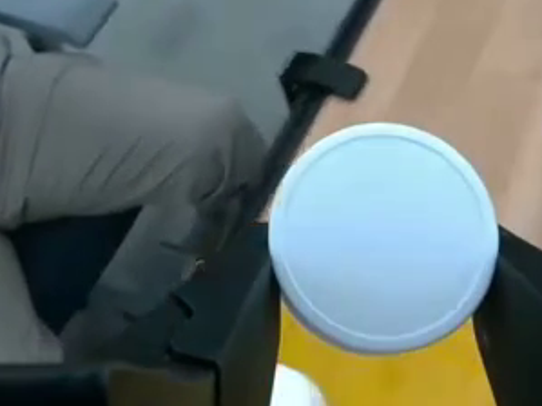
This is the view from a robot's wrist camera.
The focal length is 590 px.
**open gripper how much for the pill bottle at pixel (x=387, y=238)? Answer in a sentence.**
To fit around the pill bottle at pixel (x=387, y=238), the fingers should spread 3.7 cm.

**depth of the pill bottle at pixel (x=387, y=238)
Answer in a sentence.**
The distance between the lens and the pill bottle at pixel (x=387, y=238) is 9.5 cm.

